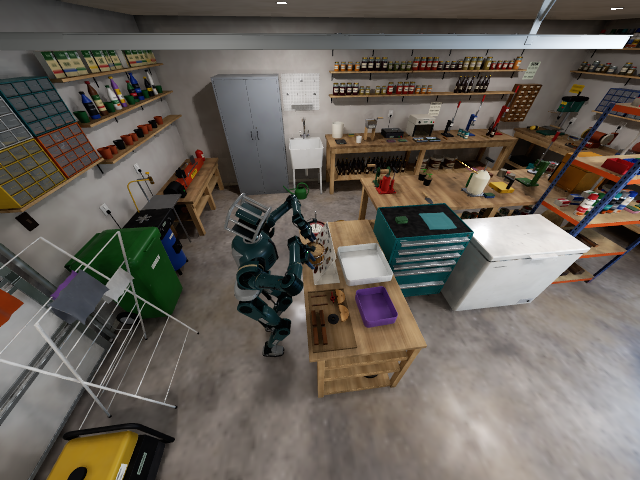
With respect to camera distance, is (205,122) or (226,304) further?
(205,122)

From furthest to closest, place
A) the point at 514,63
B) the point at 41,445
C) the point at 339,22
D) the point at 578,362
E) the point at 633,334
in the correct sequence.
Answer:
1. the point at 514,63
2. the point at 339,22
3. the point at 633,334
4. the point at 578,362
5. the point at 41,445

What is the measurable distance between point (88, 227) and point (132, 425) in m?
1.74

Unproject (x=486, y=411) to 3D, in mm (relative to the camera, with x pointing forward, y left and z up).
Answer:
(1740, -1289, -1327)

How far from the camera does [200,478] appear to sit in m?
1.47

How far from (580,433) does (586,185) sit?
7.776 feet

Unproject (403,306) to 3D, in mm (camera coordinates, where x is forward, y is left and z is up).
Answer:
(1527, -567, -452)

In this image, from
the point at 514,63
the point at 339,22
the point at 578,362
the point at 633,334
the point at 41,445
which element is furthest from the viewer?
the point at 514,63

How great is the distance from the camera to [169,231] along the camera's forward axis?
249.6cm

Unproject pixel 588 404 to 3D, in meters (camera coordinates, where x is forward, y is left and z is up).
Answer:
(1.774, -2.119, -1.298)

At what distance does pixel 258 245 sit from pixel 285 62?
133.33 inches

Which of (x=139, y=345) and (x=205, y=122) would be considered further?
(x=205, y=122)

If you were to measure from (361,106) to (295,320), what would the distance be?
3622 millimetres

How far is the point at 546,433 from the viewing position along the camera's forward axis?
164.2 centimetres

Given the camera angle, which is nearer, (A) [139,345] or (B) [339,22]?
(A) [139,345]

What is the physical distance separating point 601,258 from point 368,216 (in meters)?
3.09

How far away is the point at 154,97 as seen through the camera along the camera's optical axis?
2906 millimetres

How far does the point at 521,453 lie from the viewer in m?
1.56

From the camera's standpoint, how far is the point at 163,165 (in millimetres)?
3291

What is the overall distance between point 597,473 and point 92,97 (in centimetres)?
488.9

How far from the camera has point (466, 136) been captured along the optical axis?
3.86 m

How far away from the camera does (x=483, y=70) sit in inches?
140.35

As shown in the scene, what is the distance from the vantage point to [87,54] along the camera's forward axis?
2038 mm
